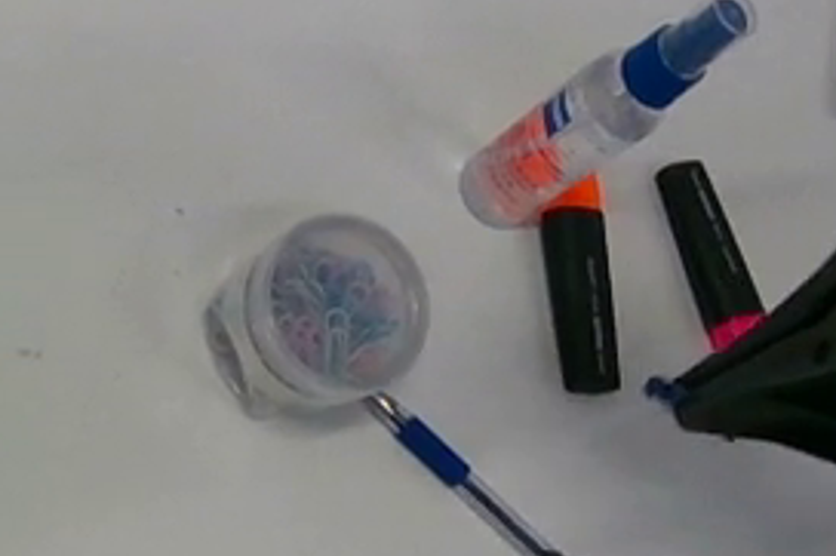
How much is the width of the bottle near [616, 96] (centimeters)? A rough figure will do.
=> 3 centimeters
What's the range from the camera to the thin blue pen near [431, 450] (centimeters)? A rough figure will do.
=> 43 centimeters
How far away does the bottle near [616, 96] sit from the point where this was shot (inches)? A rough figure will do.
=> 16 inches
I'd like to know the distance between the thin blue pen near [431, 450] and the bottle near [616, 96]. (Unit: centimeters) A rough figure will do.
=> 13 centimeters
